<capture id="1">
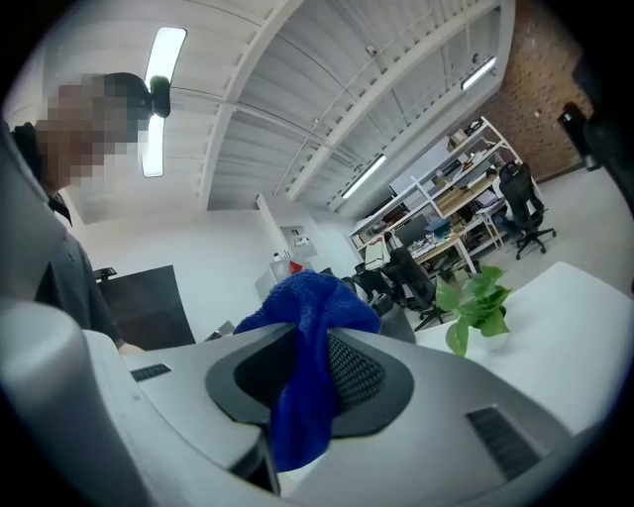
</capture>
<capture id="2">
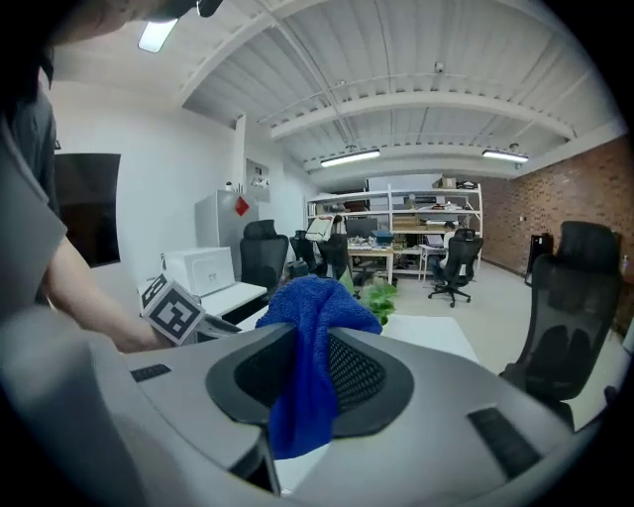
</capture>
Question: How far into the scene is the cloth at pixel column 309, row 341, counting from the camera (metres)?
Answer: 0.10

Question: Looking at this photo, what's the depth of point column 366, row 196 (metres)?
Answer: 3.07

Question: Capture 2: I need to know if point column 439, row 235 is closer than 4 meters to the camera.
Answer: Yes.

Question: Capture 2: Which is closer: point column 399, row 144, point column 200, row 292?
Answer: point column 200, row 292

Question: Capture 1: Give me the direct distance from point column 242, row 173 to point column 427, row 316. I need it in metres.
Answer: 3.22

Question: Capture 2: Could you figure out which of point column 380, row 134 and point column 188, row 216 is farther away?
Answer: point column 380, row 134

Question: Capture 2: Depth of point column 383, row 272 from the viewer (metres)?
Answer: 2.59

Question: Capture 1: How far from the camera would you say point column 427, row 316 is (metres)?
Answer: 1.58

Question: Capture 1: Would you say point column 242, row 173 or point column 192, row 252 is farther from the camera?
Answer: point column 242, row 173

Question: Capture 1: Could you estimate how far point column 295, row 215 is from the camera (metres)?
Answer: 2.60

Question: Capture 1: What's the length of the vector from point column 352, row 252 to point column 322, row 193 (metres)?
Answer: 1.54

